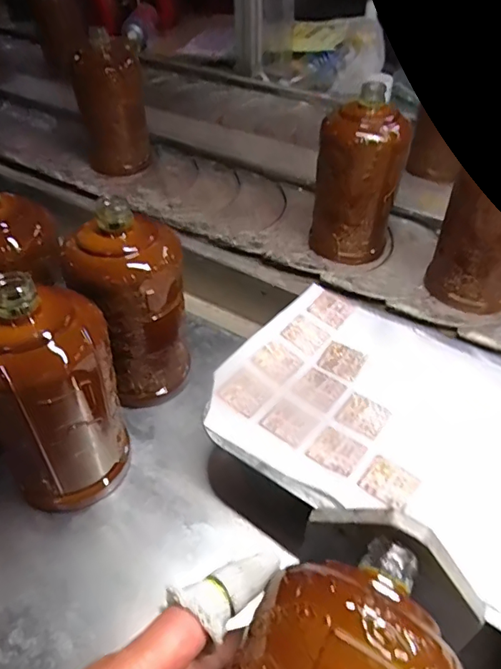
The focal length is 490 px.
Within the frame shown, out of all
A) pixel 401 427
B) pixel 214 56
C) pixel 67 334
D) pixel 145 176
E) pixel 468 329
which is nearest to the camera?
pixel 67 334

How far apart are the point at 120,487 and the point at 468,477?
0.852 feet

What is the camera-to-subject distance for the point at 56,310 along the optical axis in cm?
30.5

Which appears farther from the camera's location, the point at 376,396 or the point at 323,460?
the point at 376,396

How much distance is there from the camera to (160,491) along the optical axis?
1.268ft

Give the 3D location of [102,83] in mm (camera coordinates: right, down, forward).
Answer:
(-196, -332, 656)

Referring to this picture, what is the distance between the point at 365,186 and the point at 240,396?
10.90 inches

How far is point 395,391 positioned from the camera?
0.402 m

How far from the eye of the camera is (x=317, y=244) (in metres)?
0.591

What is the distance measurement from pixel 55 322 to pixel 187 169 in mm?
508

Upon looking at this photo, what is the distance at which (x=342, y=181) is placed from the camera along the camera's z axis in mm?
535

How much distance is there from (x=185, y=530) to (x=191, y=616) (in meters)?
0.161

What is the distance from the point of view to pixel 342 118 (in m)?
0.513

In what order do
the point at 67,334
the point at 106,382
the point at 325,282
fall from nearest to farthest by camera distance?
the point at 67,334
the point at 106,382
the point at 325,282

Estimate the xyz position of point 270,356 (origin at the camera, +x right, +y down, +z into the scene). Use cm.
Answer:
(1.7, 1.9, 42.3)

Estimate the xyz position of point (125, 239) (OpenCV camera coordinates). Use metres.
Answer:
(-0.093, -0.071, 0.369)

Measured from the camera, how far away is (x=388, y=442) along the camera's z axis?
36.6cm

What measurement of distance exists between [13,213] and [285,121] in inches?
24.46

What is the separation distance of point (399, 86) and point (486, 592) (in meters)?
1.030

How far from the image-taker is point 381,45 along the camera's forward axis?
103.5 cm

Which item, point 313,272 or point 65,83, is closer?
point 313,272

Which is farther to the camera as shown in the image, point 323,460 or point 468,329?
point 468,329

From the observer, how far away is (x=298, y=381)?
0.411m
